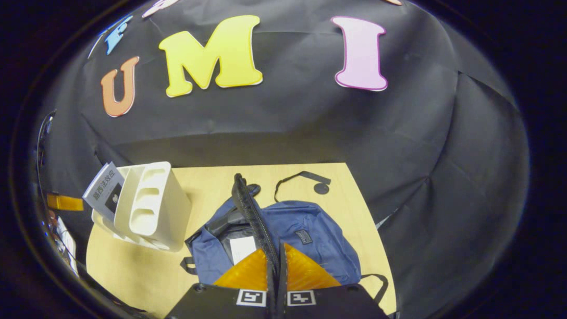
the bookshelf near (x=153, y=205) vs the wooden table near (x=206, y=181) farther	The wooden table
the point at (x=283, y=157) behind the blue schoolbag near (x=309, y=231) (depth)	0.280 metres
the point at (x=304, y=281)/the point at (x=268, y=97) closer to camera	The point at (x=304, y=281)
the point at (x=265, y=77) distance to camera	0.464 metres
distance camera to the point at (x=353, y=226)	0.445 metres
Euclidean the blue schoolbag near (x=309, y=231)–the point at (x=353, y=226)	0.154 metres
